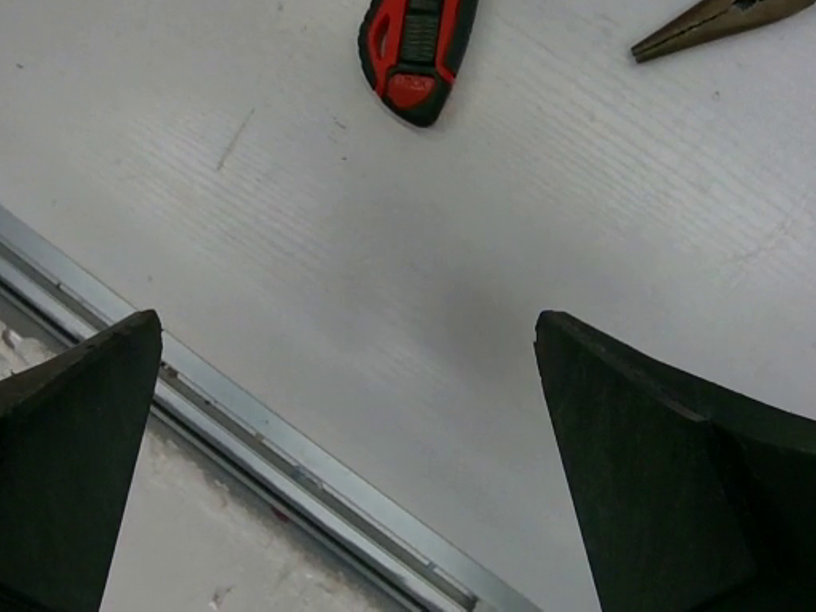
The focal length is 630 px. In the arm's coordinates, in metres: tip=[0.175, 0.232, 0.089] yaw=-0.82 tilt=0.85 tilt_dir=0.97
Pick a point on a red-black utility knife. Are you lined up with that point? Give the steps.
Red-black utility knife: at (417, 24)
Spot straight below the gripper: (408, 286)
Error right in the picture ≈ 0.007 m
Error up in the picture ≈ 0.096 m
Picture right, in the arm's axes = (cos(yaw), sin(yaw)) = (cos(-0.82), sin(-0.82)) = (0.682, -0.731)
Picture up, in the arm's axes = (-sin(yaw), cos(yaw)) = (0.731, 0.682)
Move = error right * picture right + error up * picture up = 0.007 * (0.682, -0.731) + 0.096 * (0.731, 0.682) = (0.075, 0.060) m
Target = tip + move = (0.175, 0.232) + (0.075, 0.060) = (0.250, 0.292) m
Distance to move = sqrt(0.075^2 + 0.060^2) = 0.096 m
Lined up (within 0.02 m)? 0.096 >= 0.02, so no
